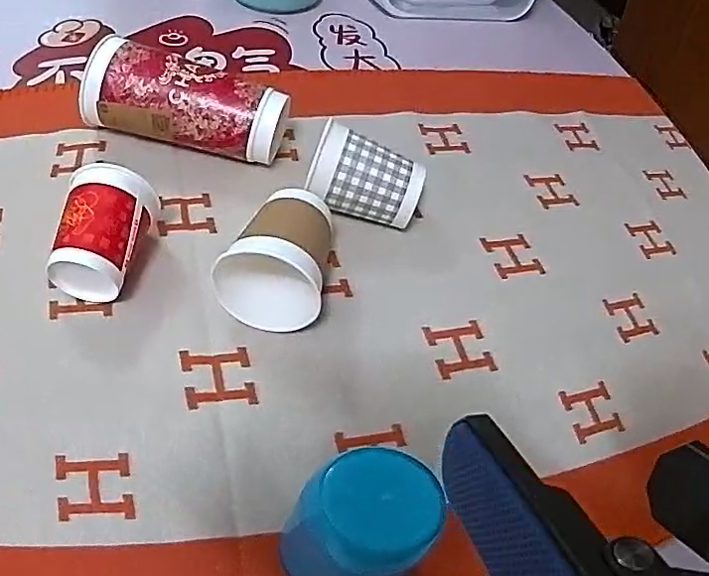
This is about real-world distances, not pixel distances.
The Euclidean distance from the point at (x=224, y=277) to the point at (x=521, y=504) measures 33.6 cm.
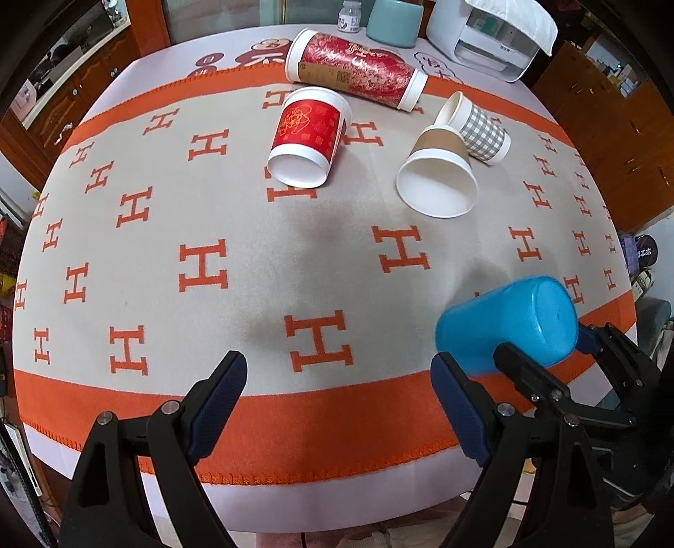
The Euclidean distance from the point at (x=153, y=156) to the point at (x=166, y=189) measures 7.1 cm.
